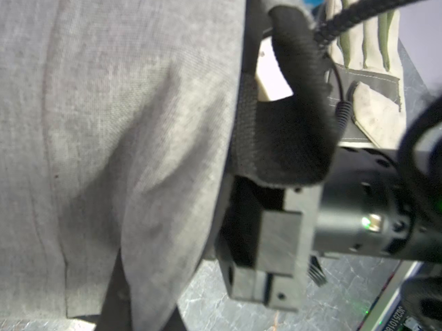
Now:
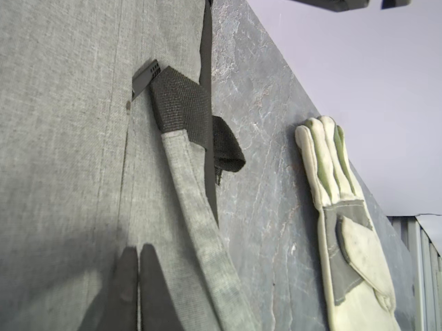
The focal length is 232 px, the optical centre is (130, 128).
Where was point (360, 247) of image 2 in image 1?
[371, 109]
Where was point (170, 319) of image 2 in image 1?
on the gripper
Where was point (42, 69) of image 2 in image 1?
out of view
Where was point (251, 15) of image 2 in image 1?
out of view
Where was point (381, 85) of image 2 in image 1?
out of view
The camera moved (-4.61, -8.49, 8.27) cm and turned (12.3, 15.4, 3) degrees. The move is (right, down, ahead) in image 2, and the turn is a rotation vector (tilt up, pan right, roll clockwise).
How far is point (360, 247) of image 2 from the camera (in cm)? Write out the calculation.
In image 1: (371, 109)
Lens distortion: small, but non-square pixels can throw off triangulation
Depth by eye ≈ 24.1 cm
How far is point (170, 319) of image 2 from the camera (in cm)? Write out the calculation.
In image 1: it moves with the camera, so can't triangulate
Depth by eye ≈ 6.0 cm
